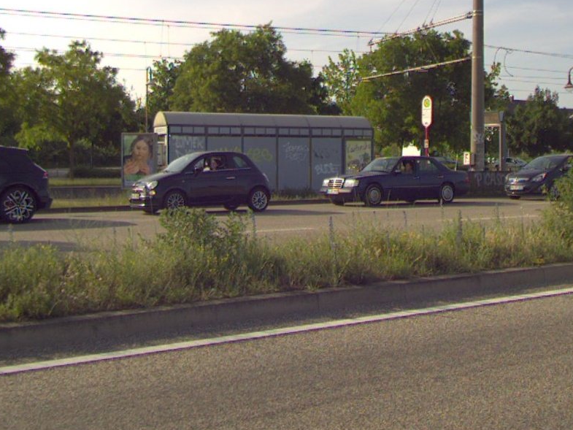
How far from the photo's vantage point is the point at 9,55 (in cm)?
3485

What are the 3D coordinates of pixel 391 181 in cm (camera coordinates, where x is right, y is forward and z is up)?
(296, 2064, 94)

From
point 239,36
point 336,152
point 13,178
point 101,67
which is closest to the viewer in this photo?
point 13,178

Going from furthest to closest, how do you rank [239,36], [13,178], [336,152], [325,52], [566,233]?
[325,52]
[239,36]
[336,152]
[13,178]
[566,233]

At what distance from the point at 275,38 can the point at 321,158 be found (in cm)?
1600

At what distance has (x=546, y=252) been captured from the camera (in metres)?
8.47

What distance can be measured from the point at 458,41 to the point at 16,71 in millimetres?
25949

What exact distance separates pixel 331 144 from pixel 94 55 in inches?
761

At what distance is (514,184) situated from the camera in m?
23.9

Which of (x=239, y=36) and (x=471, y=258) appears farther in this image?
(x=239, y=36)

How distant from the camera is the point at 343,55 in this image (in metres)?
69.9

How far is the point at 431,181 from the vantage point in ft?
70.5

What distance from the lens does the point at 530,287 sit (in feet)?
24.3

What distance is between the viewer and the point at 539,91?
60.9m

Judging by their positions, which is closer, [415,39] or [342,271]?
[342,271]

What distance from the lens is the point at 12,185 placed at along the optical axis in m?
14.2

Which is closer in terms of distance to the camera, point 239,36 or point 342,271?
point 342,271

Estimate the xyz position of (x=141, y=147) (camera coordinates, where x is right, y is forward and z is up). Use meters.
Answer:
(-4.92, 23.97, 2.22)

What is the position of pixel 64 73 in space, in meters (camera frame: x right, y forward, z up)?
(-12.13, 38.01, 7.39)

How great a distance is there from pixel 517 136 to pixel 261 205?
47.2m

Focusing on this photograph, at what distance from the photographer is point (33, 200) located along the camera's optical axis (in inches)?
569

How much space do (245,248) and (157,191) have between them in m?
9.75

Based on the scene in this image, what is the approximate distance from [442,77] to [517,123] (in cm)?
1901
